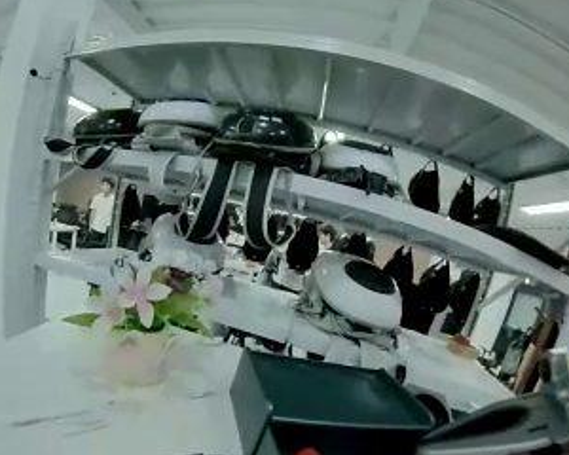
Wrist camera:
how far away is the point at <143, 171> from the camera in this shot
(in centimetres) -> 89.8 centimetres
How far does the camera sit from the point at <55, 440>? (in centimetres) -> 16.6 centimetres
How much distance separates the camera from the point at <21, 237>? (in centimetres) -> 83.4 centimetres
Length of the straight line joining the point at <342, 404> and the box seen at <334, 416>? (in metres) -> 0.033 metres
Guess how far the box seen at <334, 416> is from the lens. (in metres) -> 0.280 metres
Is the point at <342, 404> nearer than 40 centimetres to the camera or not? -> Yep
